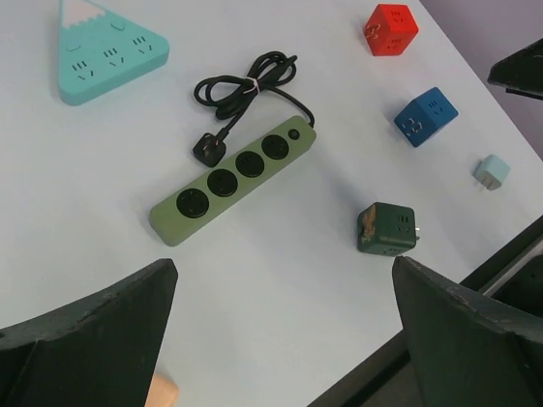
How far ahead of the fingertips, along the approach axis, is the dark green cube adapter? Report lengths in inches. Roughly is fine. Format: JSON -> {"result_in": 9}
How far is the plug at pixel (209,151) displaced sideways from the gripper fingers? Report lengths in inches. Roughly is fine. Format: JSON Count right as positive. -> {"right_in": -4}
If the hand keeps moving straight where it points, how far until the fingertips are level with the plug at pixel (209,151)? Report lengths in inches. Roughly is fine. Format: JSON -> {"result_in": 11}
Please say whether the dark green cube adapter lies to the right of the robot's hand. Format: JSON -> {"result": true}
